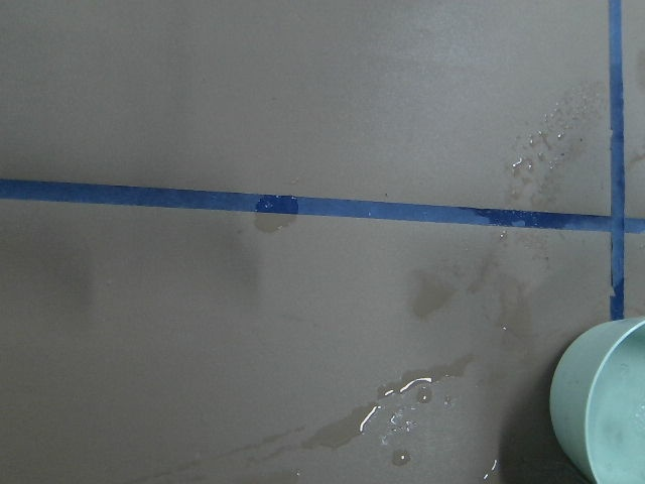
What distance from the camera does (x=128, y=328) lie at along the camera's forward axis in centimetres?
23.9

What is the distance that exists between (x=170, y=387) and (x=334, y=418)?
89 mm

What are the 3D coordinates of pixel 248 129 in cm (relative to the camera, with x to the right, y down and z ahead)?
(-4.0, -6.2, 25.4)

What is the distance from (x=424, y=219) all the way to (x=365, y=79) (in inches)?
3.44

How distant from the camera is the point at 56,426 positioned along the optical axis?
231 mm

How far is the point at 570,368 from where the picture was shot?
27.1 centimetres

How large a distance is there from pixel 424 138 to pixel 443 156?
0.016 meters

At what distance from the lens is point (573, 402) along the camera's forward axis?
0.257 meters

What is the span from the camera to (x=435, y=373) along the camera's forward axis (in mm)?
272

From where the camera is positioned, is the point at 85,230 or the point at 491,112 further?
the point at 491,112

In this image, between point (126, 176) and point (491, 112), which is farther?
point (491, 112)

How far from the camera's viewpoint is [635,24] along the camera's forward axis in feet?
1.011

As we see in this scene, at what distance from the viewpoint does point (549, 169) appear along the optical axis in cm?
29.1

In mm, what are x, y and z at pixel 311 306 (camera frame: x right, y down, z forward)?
(-6, 34, 259)

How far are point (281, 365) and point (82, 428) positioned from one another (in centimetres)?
10.3

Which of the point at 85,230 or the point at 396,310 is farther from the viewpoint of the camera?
the point at 396,310

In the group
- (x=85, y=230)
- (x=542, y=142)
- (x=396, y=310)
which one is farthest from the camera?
(x=542, y=142)

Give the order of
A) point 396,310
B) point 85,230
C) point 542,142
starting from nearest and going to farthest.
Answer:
point 85,230, point 396,310, point 542,142

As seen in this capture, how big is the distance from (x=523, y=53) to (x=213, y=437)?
0.288m

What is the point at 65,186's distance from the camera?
0.235 metres

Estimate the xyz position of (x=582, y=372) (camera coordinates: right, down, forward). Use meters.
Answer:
(0.143, 0.071, 0.259)

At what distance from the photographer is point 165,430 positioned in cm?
24.1

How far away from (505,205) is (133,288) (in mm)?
217
